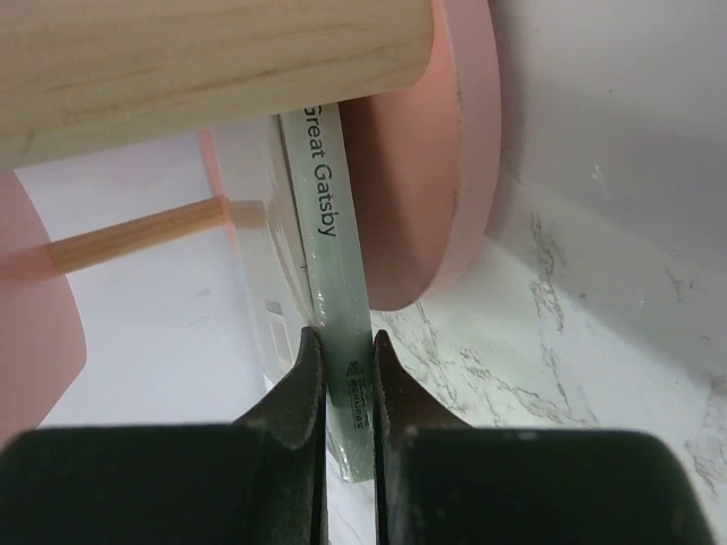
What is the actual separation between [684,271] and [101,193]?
0.521 m

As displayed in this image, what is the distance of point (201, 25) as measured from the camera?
0.292 ft

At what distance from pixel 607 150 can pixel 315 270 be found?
0.276 feet

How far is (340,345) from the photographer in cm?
12.8

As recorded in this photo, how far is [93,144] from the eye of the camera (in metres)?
0.090

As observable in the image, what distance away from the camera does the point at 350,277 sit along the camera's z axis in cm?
12.9

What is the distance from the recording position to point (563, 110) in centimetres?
12.1

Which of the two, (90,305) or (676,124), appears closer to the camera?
(676,124)

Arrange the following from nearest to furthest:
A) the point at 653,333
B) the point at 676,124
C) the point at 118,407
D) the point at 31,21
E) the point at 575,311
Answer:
the point at 31,21 < the point at 676,124 < the point at 653,333 < the point at 575,311 < the point at 118,407

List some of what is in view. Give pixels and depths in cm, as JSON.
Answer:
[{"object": "pale grey book", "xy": [337, 291], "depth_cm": 12.9}, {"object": "bottom board", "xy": [423, 159], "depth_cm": 13.5}]

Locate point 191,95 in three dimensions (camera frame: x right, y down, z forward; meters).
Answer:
(-0.036, -0.037, 0.093)

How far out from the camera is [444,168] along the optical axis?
0.128 m

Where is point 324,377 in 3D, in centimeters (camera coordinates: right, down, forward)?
(-0.8, 2.3, 9.8)

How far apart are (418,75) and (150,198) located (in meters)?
0.463

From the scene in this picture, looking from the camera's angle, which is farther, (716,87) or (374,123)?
(374,123)

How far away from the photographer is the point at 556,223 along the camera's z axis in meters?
0.136

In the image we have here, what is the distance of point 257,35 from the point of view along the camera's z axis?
0.094 metres

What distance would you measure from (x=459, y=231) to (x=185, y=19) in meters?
0.091
